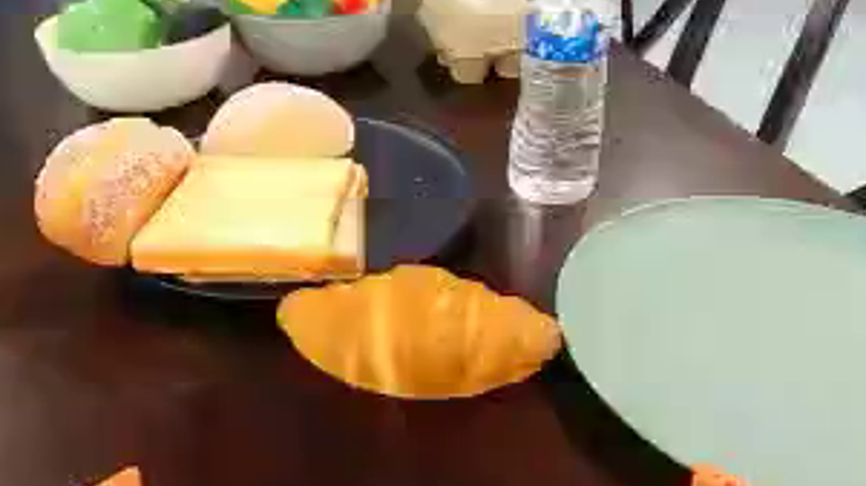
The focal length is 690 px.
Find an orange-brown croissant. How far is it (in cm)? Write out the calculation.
Position in the image: (421, 335)
Edges: (283, 332), (556, 332)
Span in the image = 556 − 283 = 273 px
Actual span ≈ 13.6 cm
Depth = focal length × actual span / span in the image = 690 × 13.6 / 273 = 34.4 cm
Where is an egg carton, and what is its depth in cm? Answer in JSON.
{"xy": [476, 30], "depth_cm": 62.1}
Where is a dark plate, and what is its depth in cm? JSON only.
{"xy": [433, 191], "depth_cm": 48.2}
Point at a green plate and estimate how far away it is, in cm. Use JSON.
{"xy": [841, 366], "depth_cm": 34.1}
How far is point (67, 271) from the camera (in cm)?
41.4
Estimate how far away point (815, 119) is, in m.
2.323
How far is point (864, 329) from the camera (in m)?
0.362
